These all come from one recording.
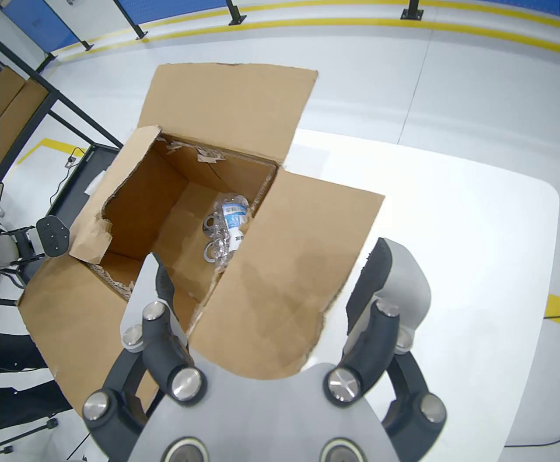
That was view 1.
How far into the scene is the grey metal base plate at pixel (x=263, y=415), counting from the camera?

The grey metal base plate at pixel (x=263, y=415) sits about 55 millimeters away.

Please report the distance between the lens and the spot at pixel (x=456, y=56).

It's 1149 millimeters away.

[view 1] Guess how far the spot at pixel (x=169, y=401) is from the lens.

60 millimeters from the camera.

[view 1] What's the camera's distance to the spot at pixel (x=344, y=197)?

Roughly 217 millimeters.

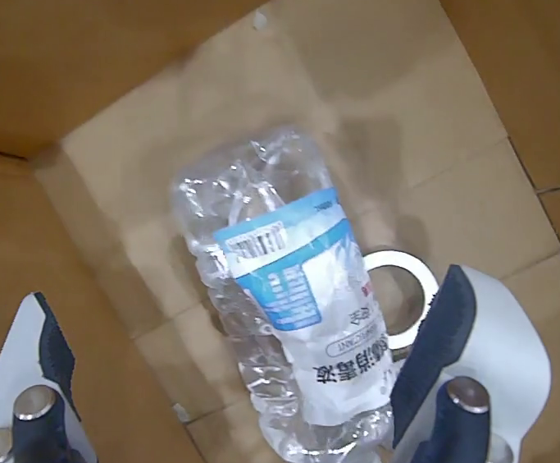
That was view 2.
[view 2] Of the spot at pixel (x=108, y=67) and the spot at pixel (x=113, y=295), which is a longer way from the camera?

I'd go with the spot at pixel (x=113, y=295).

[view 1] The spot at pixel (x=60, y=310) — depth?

Depth: 278 millimeters.

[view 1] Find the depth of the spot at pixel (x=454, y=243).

That's 321 millimeters.

